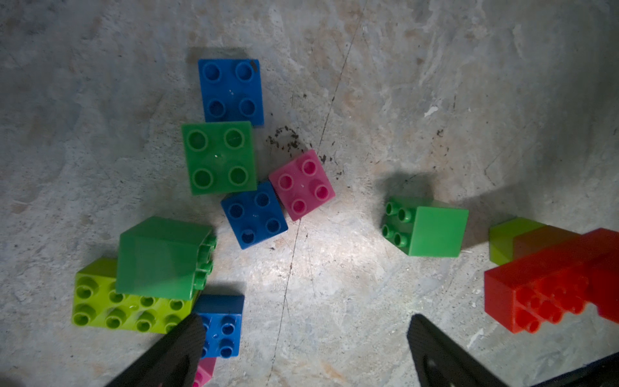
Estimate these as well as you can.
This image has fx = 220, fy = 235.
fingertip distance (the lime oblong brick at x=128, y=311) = 11.5 cm
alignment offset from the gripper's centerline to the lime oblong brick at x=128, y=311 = 10.8 cm left and 3.0 cm down
